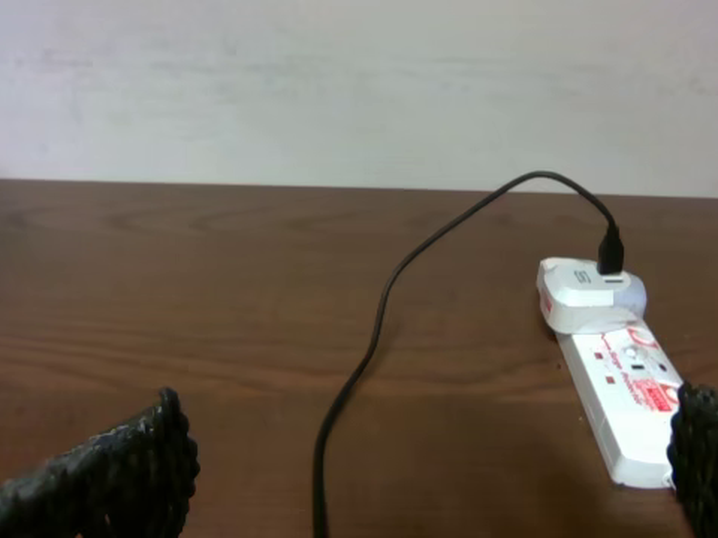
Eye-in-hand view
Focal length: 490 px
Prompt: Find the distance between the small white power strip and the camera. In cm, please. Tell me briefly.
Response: The small white power strip sits 30.2 centimetres from the camera.

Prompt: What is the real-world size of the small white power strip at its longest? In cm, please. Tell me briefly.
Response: Lengthwise, the small white power strip comes in at around 15.4 centimetres.

